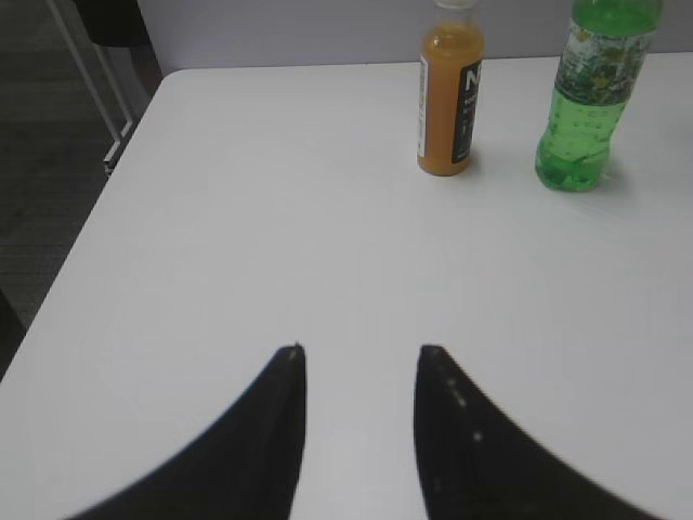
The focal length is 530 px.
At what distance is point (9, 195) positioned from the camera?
156.6cm

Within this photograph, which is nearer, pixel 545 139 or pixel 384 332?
pixel 384 332

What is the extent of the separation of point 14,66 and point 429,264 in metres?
2.24

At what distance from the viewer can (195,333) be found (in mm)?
392

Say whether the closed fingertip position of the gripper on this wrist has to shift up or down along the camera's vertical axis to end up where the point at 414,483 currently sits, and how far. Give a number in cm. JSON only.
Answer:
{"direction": "down", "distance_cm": 10.9}

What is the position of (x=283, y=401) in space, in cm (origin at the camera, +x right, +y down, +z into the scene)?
(-1.1, 2.7, 9.2)

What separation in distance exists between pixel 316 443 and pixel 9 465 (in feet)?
0.62

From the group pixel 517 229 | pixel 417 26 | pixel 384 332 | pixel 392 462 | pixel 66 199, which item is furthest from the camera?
pixel 66 199

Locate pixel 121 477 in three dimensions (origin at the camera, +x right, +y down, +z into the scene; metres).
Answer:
(-0.138, 0.140, 0.323)

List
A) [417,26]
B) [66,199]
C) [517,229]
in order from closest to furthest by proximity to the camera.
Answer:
[517,229], [417,26], [66,199]

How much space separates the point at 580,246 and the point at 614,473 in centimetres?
18.5

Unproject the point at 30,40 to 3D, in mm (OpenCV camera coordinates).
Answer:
(-1312, -839, 2201)

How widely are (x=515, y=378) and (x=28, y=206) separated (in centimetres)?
157.2

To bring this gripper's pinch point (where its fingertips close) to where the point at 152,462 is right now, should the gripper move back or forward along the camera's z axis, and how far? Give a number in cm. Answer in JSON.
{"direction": "forward", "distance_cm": 20.9}

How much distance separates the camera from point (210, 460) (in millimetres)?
74

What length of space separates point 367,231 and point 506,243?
0.382 ft

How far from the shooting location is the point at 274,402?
9.1 cm

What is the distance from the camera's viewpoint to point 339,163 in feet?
1.71

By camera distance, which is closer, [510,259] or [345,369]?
[345,369]

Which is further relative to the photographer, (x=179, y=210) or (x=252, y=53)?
(x=252, y=53)

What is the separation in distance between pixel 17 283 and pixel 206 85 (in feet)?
3.34

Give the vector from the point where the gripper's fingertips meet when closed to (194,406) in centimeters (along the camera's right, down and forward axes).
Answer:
(-10.5, 7.5, 23.3)

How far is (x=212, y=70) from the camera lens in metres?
0.64

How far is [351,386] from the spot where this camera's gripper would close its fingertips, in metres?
0.25

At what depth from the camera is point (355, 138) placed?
54.8 cm

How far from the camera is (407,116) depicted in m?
0.57

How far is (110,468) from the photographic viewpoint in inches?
12.88
